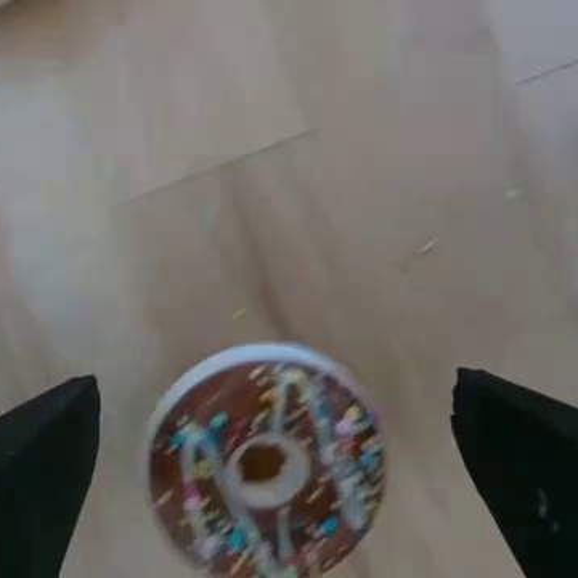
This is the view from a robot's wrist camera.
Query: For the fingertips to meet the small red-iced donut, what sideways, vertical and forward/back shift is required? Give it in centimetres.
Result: 0.2 centimetres to the left, 0.9 centimetres down and 1.1 centimetres back.
